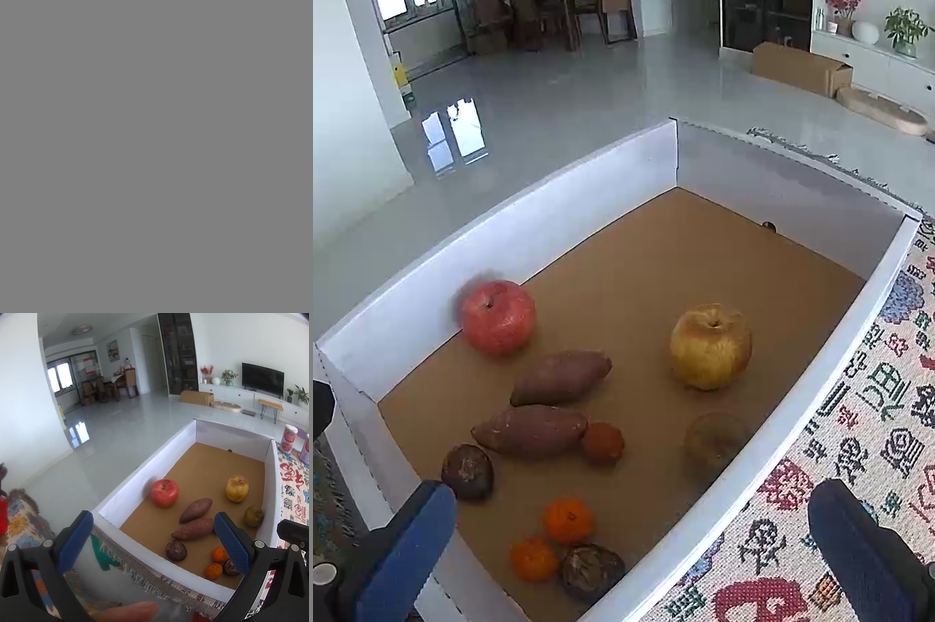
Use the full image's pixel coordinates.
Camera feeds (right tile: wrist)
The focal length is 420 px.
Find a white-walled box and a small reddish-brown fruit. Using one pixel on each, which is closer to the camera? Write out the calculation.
White-walled box: pixel (827, 364), depth ~ 22.8 cm
Small reddish-brown fruit: pixel (603, 442), depth ~ 28.7 cm
Comparison: 22.8 < 28.7
Answer: white-walled box
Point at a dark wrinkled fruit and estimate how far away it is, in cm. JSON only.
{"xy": [590, 571], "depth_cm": 23.8}
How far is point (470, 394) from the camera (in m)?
0.348
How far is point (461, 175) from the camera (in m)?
1.699
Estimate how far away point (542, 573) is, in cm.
24.2
